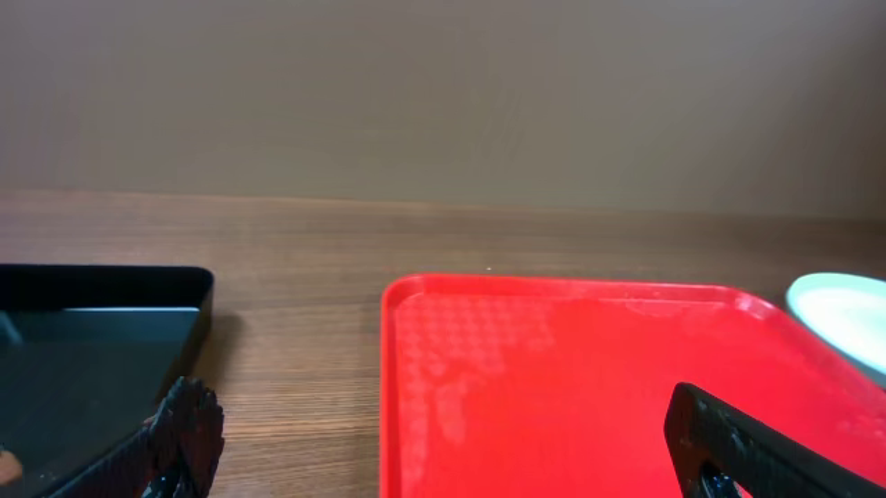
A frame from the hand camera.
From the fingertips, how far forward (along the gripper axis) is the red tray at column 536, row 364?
About 21.7 cm
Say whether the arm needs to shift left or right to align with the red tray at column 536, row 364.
Right
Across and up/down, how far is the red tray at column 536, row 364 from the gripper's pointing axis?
7.6 cm right, 17.2 cm down
